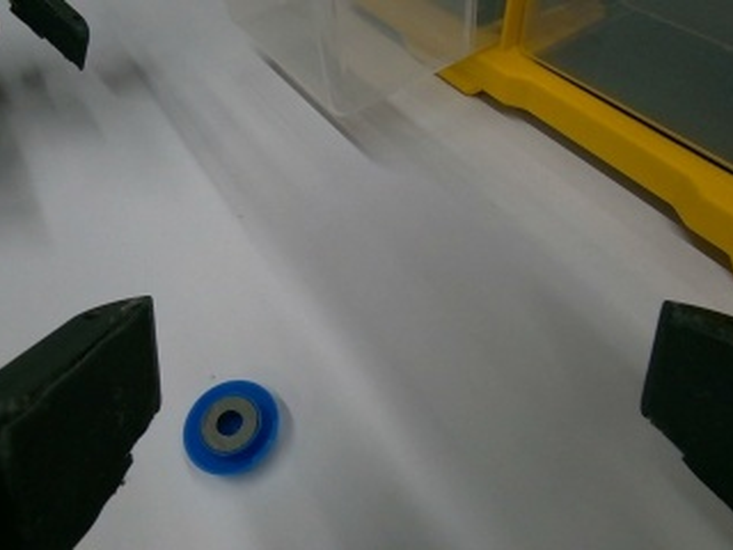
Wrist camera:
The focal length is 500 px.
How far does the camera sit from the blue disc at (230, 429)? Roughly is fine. Somewhere near 15 cm.
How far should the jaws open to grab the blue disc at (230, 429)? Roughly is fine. I'd say 3 cm.
